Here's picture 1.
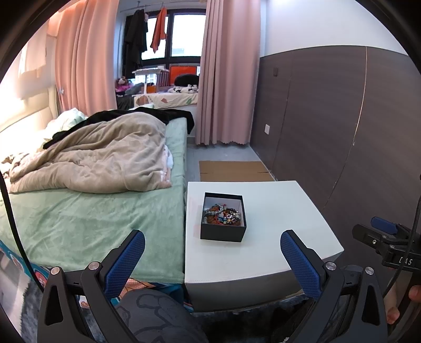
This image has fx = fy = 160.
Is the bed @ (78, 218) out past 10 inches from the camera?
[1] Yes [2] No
1
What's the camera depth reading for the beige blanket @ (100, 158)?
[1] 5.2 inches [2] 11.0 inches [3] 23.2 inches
3
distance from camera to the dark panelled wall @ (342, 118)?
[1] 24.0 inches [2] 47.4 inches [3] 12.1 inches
1
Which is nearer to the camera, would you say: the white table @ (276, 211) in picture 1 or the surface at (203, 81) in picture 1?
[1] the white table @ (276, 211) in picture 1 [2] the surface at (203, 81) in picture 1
1
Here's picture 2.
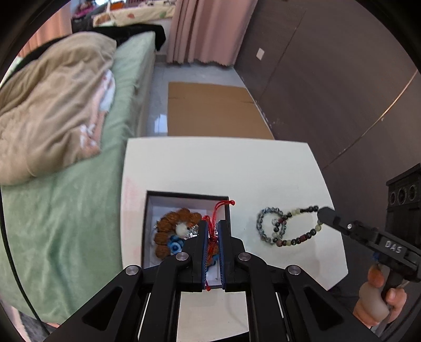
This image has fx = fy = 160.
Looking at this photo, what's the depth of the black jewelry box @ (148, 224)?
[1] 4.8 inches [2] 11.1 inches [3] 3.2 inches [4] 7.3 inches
4
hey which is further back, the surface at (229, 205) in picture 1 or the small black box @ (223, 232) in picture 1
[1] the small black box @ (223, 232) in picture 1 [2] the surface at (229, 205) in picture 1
2
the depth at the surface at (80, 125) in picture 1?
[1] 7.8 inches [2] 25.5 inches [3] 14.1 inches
2
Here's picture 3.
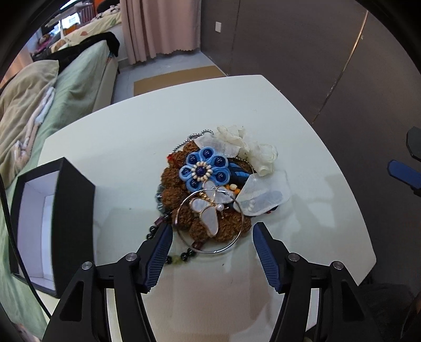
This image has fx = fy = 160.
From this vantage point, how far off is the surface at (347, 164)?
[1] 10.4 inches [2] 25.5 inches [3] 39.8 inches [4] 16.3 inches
4
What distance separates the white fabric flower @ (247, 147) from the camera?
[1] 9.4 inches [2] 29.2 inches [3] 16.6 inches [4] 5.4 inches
4
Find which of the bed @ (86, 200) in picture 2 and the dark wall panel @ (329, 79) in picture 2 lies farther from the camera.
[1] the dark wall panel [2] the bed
1
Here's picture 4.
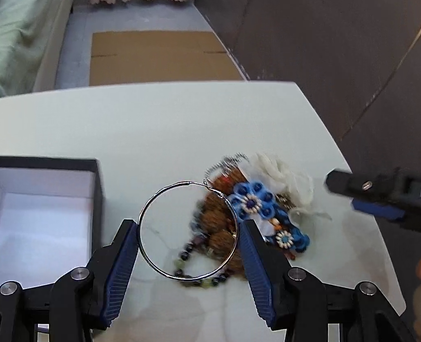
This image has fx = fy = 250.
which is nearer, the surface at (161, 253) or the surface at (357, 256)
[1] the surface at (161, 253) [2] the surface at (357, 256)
1
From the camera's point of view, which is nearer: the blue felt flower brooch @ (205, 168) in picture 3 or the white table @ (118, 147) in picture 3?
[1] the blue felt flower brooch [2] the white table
1
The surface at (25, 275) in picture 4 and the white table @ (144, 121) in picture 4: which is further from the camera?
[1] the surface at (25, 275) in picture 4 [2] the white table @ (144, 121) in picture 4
2
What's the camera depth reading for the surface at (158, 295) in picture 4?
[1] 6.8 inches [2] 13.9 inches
1
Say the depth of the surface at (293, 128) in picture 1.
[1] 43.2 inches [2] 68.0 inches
1
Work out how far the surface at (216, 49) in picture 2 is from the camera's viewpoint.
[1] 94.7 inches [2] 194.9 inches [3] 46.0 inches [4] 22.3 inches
3
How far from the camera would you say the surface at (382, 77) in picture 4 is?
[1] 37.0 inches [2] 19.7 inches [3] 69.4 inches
2
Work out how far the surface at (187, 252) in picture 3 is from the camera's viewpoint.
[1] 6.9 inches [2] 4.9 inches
2
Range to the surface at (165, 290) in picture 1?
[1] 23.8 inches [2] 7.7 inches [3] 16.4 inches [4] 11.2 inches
4
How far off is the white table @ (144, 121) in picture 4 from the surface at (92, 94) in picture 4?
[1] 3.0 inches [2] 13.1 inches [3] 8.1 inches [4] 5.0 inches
1
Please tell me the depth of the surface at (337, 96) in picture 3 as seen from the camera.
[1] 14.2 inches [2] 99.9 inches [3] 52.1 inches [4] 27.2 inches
1
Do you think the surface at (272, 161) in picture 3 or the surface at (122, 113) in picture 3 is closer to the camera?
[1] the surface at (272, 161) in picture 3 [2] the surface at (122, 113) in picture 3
1
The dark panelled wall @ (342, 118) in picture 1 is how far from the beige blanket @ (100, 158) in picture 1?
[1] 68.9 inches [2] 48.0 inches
2
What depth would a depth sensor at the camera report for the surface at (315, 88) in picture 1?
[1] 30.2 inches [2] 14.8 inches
1
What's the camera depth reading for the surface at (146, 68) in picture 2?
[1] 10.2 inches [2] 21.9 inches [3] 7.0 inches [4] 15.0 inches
2
